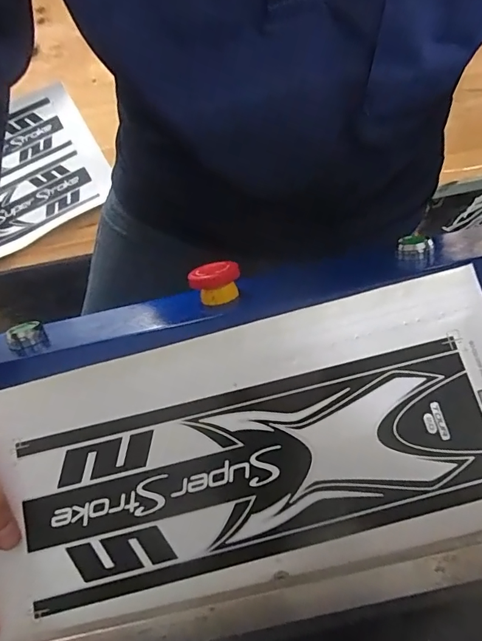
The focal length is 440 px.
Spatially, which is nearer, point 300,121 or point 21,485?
point 21,485

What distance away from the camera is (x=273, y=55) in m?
0.277

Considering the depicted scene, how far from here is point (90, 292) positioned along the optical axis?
21.74 inches

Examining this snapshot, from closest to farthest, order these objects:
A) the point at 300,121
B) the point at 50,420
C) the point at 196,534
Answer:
the point at 196,534 → the point at 50,420 → the point at 300,121

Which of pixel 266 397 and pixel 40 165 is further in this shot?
pixel 40 165

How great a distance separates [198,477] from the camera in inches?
9.66

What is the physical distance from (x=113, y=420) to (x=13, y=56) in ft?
0.807

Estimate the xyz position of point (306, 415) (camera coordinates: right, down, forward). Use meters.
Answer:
(0.039, 0.057, 0.252)

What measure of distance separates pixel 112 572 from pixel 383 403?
180 millimetres

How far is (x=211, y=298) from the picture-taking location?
0.334 m

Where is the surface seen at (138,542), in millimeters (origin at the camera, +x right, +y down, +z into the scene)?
(-57, 126, 236)

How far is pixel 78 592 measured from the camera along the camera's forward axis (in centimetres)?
23.0

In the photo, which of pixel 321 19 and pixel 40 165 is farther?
pixel 40 165

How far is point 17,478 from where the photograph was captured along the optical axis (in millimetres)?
253

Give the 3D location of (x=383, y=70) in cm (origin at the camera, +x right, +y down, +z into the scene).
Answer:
(9.0, -15.6, 28.7)

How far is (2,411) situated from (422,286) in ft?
0.879

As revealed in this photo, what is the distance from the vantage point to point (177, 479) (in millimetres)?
246

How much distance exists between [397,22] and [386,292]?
14.8 cm

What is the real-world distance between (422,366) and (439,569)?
0.111 metres

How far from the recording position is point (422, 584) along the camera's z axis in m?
0.186

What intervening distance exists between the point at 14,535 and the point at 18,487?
0.026m

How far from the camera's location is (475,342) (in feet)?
0.841

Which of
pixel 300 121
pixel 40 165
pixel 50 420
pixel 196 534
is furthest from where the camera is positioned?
pixel 40 165
